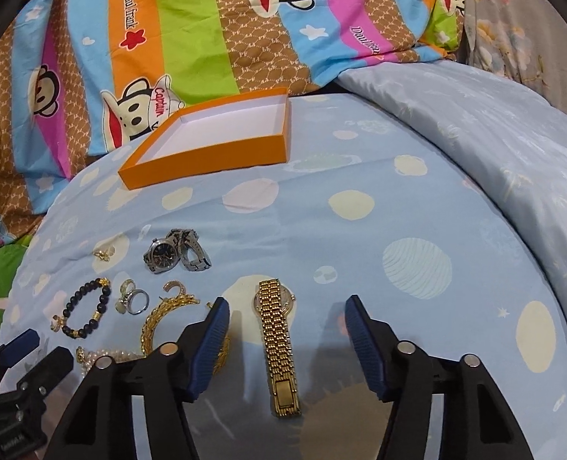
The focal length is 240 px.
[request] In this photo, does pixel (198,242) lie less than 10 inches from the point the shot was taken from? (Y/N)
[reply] Y
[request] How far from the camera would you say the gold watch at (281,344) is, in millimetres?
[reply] ~115 millimetres
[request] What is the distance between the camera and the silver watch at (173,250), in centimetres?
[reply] ~16.5 centimetres
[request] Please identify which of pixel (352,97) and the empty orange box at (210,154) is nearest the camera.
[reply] the empty orange box at (210,154)
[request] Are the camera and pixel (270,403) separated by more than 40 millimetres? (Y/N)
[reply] Y
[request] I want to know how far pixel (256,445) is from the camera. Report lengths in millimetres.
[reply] ~80 millimetres
